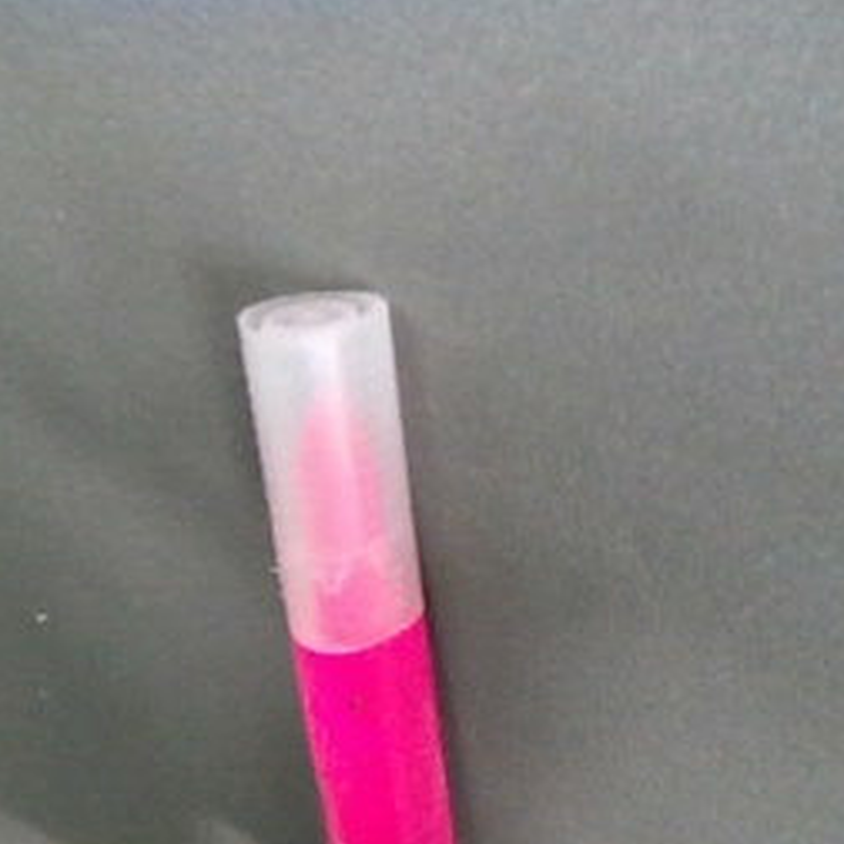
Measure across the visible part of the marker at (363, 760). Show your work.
Real size ≈ 1.5 cm
Opposite edges: (314, 768), (443, 749)
Apparent size = √((443 - 314)² + (768 - 749)²) = 130 px
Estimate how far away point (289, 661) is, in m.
0.15
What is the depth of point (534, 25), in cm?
11.9
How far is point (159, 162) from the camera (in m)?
0.13
